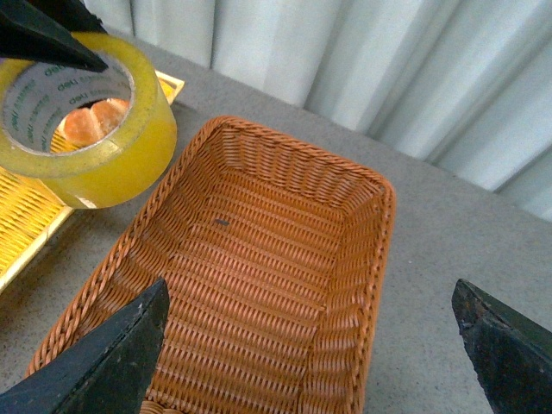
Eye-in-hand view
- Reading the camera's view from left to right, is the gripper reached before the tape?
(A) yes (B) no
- (B) no
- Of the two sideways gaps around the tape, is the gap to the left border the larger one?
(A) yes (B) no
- (B) no
